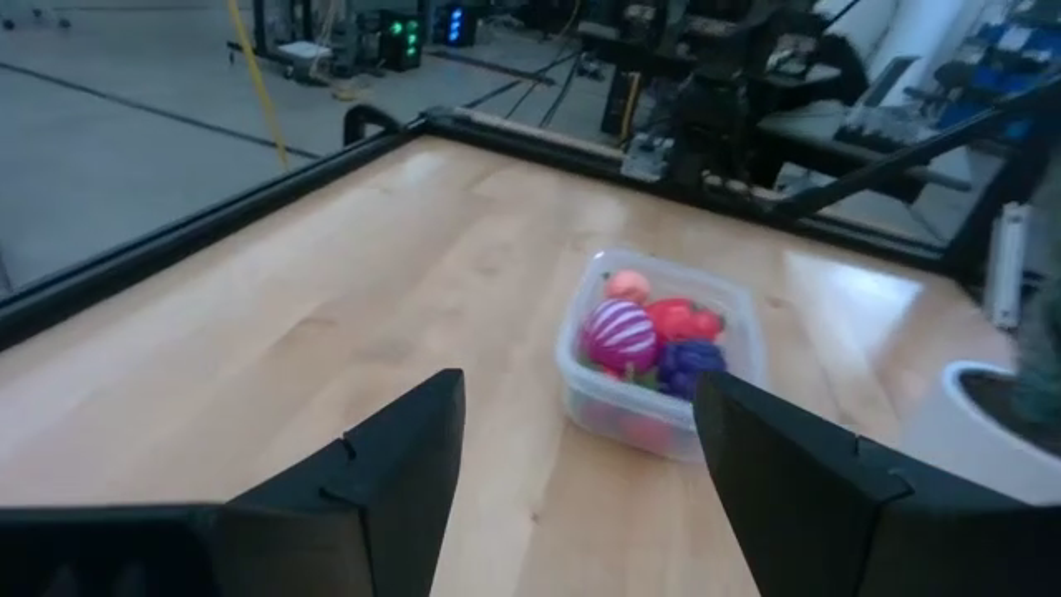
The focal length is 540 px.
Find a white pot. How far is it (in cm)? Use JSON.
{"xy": [955, 438], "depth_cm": 29.6}
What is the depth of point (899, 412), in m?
0.405
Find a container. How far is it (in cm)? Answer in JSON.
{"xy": [617, 408], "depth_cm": 30.1}
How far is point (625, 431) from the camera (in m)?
0.314
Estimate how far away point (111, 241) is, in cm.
184.7
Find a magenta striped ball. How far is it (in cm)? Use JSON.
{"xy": [617, 339], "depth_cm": 33.9}
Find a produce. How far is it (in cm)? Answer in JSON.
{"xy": [690, 357], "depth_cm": 33.5}
